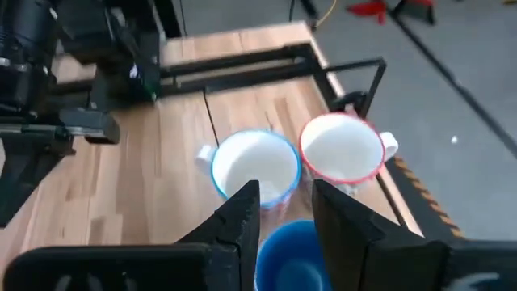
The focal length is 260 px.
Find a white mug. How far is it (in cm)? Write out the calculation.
Position in the image: (345, 150)
Opposite edges: (298, 144), (384, 161)
Apparent size = √((384 - 298)² + (161 - 144)²) = 88 px
Actual size ≈ 8.3 cm
Distance = focal length × actual size / apparent size = 260 × 8.3 / 88 = 24.5 cm
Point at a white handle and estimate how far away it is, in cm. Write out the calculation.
Position in the image: (390, 142)
Opposite edges: (387, 132), (392, 156)
Apparent size = √((392 - 387)² + (156 - 132)²) = 25 px
Actual size ≈ 2.6 cm
Distance = focal length × actual size / apparent size = 260 × 2.6 / 25 = 27.0 cm
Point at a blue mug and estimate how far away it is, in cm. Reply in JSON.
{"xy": [289, 270], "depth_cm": 28.8}
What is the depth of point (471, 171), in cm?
132.9
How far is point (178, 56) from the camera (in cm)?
57.1
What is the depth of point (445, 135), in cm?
146.6
